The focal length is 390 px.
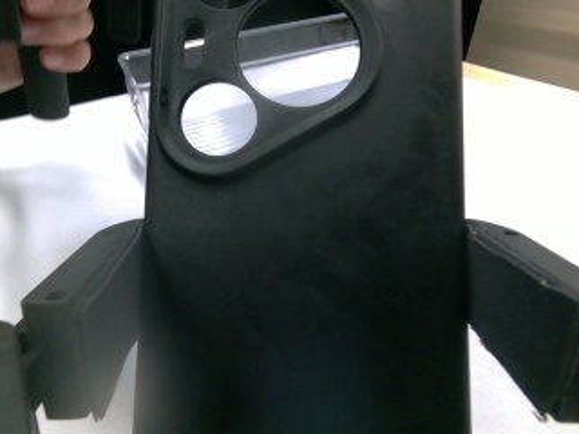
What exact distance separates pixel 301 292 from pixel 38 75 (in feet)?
0.728

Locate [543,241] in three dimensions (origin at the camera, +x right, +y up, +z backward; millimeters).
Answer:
(147, -14, -237)

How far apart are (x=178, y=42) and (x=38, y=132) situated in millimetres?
405

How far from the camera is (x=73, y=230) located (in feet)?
0.869

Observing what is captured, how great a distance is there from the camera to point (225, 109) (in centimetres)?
31.5

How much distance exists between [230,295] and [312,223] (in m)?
0.021

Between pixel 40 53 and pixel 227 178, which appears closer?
pixel 227 178

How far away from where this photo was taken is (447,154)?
3.17 inches

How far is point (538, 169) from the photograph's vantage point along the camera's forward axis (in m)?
0.298

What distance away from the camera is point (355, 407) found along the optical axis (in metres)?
0.075

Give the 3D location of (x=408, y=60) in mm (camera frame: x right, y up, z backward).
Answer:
(24, 32, -81)

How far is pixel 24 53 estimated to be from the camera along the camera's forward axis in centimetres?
20.6

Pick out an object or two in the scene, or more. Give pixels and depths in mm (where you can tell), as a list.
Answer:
- tray [281, 67]
- phone case [303, 254]: 76 mm

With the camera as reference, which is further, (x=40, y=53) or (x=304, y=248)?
(x=40, y=53)

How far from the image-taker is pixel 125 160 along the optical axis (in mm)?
340

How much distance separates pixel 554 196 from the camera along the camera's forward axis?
0.271 meters

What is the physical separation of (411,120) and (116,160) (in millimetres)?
318

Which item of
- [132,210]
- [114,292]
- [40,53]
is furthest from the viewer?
[132,210]
